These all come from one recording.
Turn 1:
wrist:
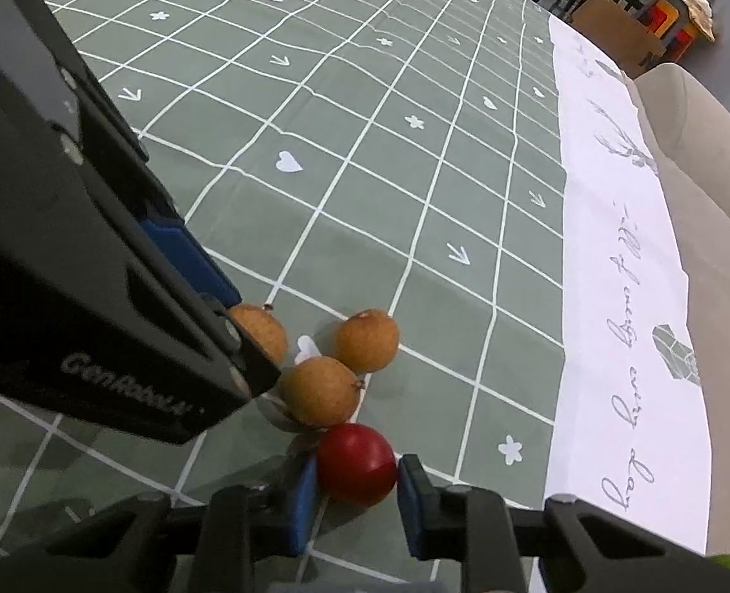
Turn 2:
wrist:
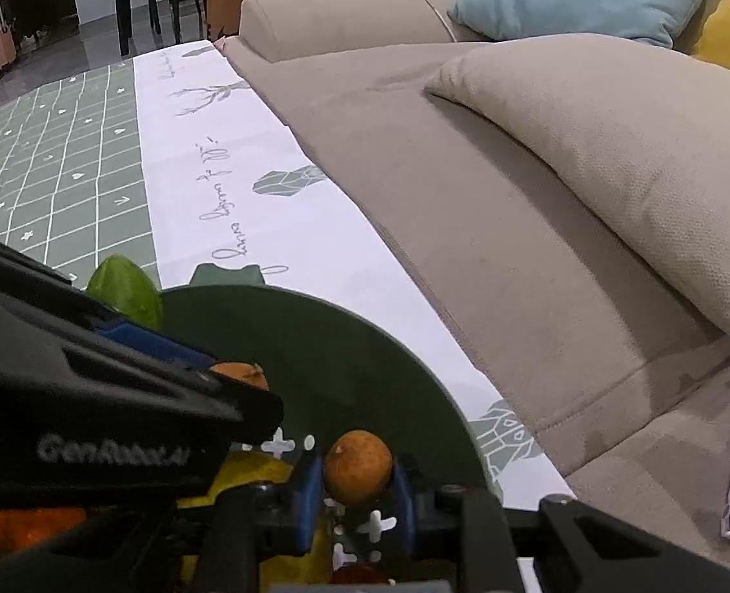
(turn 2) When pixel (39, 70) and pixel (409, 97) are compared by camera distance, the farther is pixel (39, 70).
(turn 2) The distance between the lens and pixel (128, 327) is 134 mm.
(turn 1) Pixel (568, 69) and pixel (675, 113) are 251 mm apart.
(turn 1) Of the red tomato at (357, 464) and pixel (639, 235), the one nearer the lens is the red tomato at (357, 464).
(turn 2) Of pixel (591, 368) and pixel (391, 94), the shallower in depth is pixel (591, 368).
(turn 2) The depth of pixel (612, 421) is 259 mm.
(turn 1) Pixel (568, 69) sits 530 mm from the camera.
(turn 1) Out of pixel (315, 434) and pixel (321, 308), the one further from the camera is pixel (321, 308).
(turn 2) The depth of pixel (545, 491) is 203 mm.
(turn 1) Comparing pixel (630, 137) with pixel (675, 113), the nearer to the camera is pixel (630, 137).
